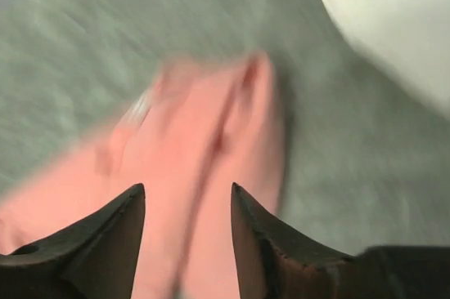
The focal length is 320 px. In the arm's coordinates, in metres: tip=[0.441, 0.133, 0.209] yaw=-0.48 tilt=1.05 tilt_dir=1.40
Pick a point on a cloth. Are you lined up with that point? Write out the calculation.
Cloth: at (390, 5)
Going straight down, the gripper lands at: (285, 187)
Gap right in the image ≈ 0.092 m
Gap up in the image ≈ 0.113 m
Image right, in the arm's axes = (cos(yaw), sin(yaw)) = (cos(-0.48), sin(-0.48)) = (0.887, -0.462)
Image up, in the arm's axes = (-sin(yaw), cos(yaw)) = (0.462, 0.887)
Move = gap right × image right + gap up × image up = 0.092 × (0.887, -0.462) + 0.113 × (0.462, 0.887) = (0.134, 0.058) m
Goal = tip + move = (0.441, 0.133) + (0.134, 0.058) = (0.575, 0.191) m
Length of the move = √(0.134² + 0.058²) = 0.146 m
Lined up (within 0.02 m)? 0.146 ≥ 0.02, so no
